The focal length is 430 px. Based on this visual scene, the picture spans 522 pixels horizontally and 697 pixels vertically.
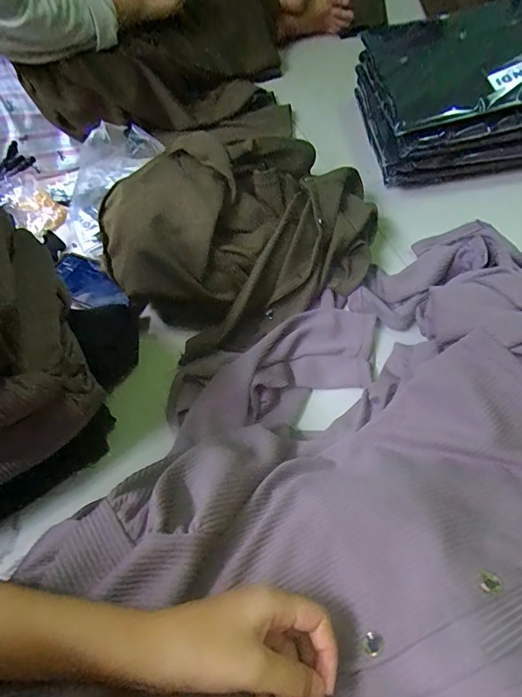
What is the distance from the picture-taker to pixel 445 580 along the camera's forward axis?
0.276 m

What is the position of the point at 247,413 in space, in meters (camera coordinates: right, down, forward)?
(-0.014, 0.072, 0.479)

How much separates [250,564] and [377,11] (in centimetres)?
133.0

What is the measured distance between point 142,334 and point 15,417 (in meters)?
0.250

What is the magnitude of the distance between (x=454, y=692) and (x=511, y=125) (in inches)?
24.46

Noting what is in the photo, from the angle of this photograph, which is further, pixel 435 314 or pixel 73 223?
pixel 73 223

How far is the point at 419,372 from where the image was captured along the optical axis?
17.10 inches

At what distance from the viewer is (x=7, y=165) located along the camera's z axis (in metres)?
0.609

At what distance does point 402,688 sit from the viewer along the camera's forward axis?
0.812 ft

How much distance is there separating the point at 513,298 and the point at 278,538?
0.319m

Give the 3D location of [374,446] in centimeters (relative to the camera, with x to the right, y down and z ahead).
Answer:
(10.4, 9.0, 39.6)

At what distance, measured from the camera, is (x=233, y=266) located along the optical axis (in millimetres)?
530

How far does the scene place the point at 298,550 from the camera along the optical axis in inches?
11.84

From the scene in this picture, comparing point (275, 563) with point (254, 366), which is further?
point (254, 366)

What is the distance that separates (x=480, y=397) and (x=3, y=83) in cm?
78.5

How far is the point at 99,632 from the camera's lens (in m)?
0.223

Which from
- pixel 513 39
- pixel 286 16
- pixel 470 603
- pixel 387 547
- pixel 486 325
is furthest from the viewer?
pixel 286 16

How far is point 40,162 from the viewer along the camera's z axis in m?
0.754

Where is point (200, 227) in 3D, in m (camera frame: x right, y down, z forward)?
(-0.072, -0.143, 0.512)

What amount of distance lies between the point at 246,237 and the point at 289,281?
75 mm

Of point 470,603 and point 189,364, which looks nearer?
point 470,603

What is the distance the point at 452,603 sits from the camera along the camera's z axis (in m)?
0.267

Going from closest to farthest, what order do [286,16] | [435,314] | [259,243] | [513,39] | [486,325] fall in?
[486,325] → [435,314] → [259,243] → [513,39] → [286,16]
